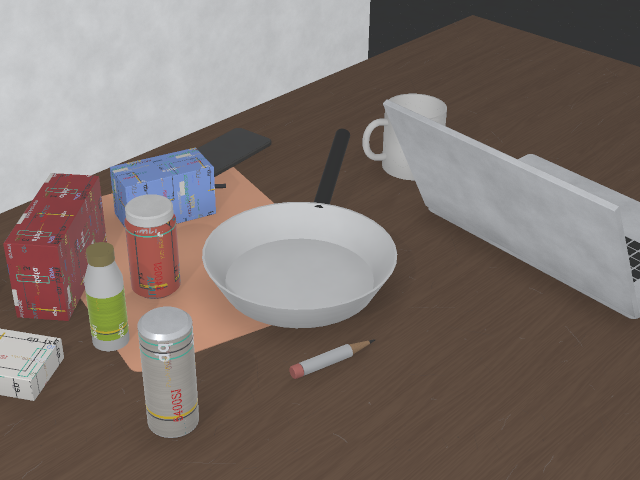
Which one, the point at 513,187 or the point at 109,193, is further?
the point at 109,193

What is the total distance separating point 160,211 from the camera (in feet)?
3.865

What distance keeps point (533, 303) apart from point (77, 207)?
1.854 ft

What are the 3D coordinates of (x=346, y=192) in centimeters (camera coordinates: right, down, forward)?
(3.8, -6.9, 146.0)

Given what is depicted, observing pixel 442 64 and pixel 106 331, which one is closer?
pixel 106 331

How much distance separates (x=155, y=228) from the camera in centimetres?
117.7

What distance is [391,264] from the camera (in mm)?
1232

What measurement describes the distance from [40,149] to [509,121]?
0.807 m

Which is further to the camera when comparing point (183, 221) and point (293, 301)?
point (183, 221)

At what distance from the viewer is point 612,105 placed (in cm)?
172.0

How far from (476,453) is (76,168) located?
107.1cm

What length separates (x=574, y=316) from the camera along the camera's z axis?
1217mm

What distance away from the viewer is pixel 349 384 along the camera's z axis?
43.59 inches

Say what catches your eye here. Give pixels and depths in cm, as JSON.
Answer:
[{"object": "box", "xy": [167, 180], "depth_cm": 133.7}, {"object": "marker", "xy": [326, 359], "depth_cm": 112.3}]

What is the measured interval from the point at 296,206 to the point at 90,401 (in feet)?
1.322

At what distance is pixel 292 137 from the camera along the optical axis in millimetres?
1603

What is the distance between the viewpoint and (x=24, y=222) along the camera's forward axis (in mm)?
1178

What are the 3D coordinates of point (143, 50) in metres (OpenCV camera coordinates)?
(-0.323, -0.347, 1.846)
